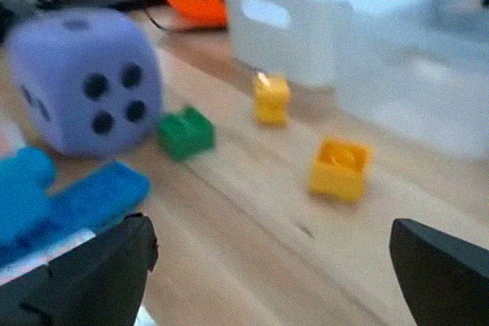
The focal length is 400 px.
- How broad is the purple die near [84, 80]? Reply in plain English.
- 0.095 meters, roughly.
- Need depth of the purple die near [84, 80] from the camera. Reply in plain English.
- I'd say 0.248 meters.
